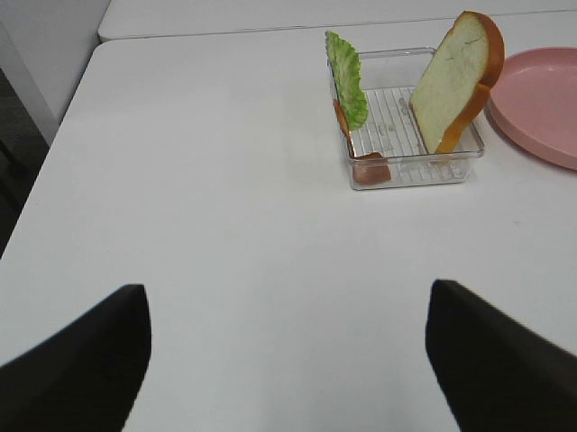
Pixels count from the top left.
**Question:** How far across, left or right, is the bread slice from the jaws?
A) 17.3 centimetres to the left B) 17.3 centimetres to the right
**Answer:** B

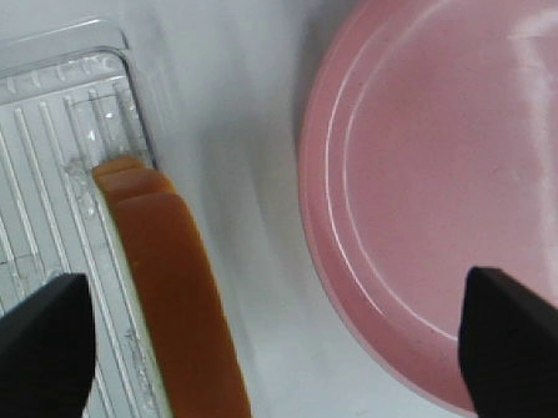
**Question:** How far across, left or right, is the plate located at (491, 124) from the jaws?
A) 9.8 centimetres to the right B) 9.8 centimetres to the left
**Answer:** A

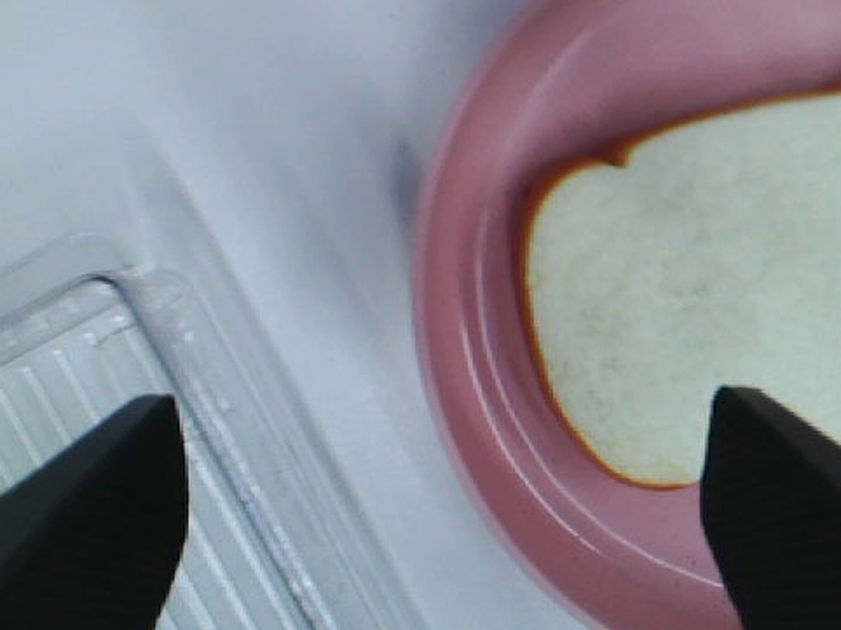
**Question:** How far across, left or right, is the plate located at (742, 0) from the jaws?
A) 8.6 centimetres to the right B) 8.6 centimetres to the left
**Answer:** A

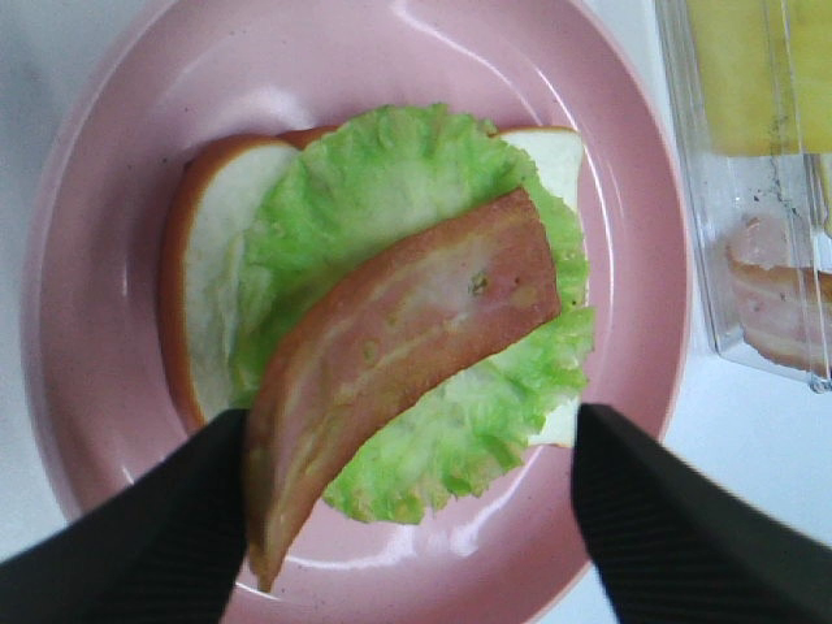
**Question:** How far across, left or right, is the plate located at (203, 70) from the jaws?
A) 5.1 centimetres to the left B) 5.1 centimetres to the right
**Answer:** A

